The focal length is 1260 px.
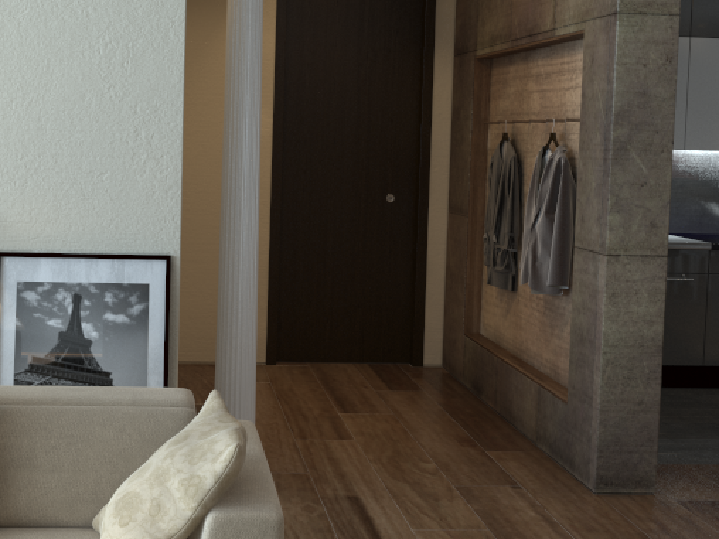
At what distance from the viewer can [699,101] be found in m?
8.16

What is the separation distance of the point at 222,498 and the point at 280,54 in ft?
17.2

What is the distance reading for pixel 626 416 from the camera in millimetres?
5444

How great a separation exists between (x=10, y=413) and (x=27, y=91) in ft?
6.00

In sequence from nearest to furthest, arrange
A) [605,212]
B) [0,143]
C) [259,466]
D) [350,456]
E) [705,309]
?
[259,466]
[0,143]
[605,212]
[350,456]
[705,309]

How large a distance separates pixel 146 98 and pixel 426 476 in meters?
2.07

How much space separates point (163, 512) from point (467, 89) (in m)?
5.14

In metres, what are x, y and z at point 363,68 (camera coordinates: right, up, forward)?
(0.02, 1.30, 8.13)

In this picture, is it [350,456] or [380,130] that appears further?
[380,130]

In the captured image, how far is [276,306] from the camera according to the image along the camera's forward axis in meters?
8.11

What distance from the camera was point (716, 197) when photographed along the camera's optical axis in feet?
28.3

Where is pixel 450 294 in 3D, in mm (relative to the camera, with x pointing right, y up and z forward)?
(580, -161, 8119)

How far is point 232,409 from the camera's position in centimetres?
559

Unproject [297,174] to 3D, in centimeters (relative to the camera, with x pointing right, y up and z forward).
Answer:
(-40, 62, 814)

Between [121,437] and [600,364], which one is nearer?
[121,437]

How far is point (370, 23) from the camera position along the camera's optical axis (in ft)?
26.6

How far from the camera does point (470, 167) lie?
7676mm

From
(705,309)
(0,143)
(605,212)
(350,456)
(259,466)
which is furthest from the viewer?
(705,309)

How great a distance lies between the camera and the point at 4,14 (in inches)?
192

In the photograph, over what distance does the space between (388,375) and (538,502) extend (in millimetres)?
2739

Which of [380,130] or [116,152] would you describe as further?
[380,130]

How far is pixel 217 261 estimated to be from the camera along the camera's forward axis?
26.3 feet

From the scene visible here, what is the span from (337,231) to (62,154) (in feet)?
11.2
